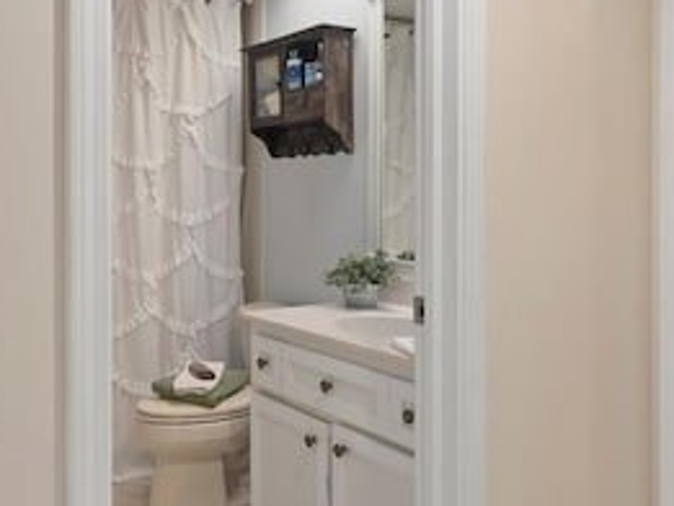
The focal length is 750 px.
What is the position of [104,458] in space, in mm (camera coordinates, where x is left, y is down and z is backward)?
(338, 292, -1077)

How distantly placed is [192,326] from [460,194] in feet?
7.03

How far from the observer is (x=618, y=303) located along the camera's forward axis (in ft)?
6.41

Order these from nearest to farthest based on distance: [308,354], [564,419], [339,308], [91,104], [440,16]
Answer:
[91,104] → [440,16] → [564,419] → [308,354] → [339,308]

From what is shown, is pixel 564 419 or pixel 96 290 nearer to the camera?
pixel 96 290

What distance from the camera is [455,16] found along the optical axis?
5.08 feet

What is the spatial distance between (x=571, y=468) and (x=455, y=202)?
0.74m

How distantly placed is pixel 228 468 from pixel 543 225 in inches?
76.3

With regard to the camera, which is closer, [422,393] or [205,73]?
[422,393]

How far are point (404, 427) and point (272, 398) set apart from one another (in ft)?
2.16

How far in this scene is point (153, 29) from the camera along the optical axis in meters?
3.21

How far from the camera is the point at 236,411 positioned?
287cm

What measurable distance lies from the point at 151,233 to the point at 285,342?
1172 mm

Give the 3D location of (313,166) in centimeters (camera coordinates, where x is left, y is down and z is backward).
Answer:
(11, -39, -325)

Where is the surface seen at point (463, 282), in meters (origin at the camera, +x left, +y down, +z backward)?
(-0.26, 0.06, -1.59)

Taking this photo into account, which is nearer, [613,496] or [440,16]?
[440,16]

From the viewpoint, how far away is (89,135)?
1022mm

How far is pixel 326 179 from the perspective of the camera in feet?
10.5

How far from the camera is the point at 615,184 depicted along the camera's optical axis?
1.92 meters

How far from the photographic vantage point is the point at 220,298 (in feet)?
11.6

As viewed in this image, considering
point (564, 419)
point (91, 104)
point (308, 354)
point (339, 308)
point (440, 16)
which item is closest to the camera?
point (91, 104)

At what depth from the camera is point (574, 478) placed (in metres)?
1.88

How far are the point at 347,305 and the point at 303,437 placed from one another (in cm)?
64
